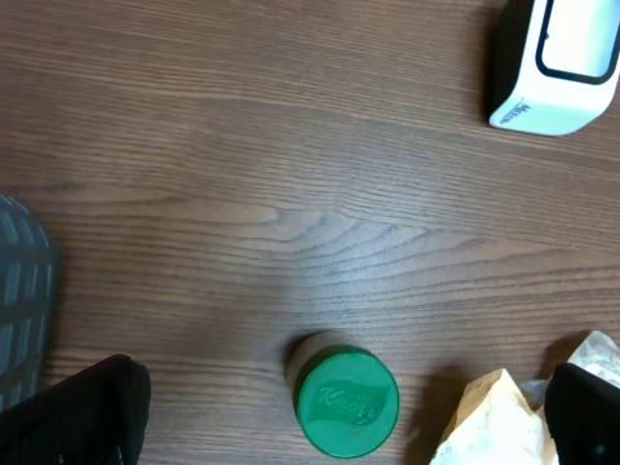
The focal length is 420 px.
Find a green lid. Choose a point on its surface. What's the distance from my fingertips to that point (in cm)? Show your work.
Where the fingertips would meet: at (338, 382), depth ≈ 9.5 cm
Green lid: at (348, 394), depth ≈ 25.9 cm
Ahead = object depth − fingertip depth = 25.9 − 9.5 = 16.4 cm
Right of the fingertips ≈ 0.4 cm
Down from the fingertips ≈ 6.6 cm
Total distance = √(ahead² + right² + down²) = √(16.4² + 0.4² + 6.6²) = 17.7 cm
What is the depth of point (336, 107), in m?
0.361
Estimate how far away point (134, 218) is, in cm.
32.2
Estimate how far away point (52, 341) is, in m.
0.305
